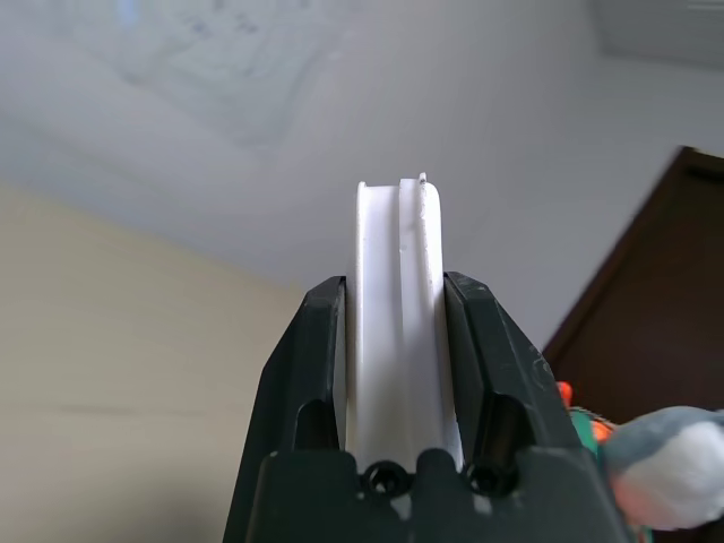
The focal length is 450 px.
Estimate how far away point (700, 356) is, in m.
1.923
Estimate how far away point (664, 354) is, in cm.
200.2
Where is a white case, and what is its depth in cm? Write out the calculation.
Pixel: (397, 329)
Edge pixels: (354, 328), (444, 319)
Apparent size = √((444 - 354)² + (328 - 319)²) = 90 px
Actual size ≈ 2.1 cm
Depth = focal length · actual size / apparent size = 450 · 2.1 / 90 = 10.5 cm
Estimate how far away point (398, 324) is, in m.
0.104
